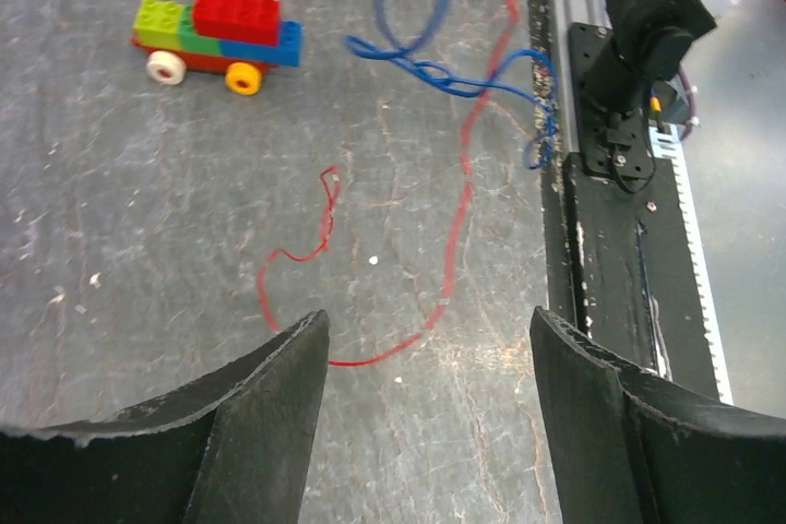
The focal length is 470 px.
1. How far does the arm still need to advance before the fingertips are even with the small multicoloured toy near (227, 37)? Tell me briefly.
307 millimetres.
2. My fingers vs the small multicoloured toy near (227, 37): how far apart, left to right? Answer in a sentence.
It's 168 millimetres left.
